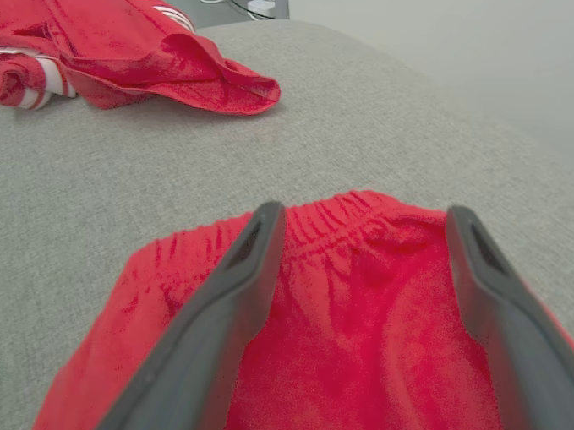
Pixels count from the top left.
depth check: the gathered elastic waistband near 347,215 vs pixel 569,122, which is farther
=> pixel 569,122
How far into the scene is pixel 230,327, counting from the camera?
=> 78 mm
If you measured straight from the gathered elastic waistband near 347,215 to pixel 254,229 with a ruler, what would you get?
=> 35 mm
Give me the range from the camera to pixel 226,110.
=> 266 mm
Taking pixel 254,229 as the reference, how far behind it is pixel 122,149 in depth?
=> 159 mm
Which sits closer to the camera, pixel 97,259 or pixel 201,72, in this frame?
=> pixel 97,259
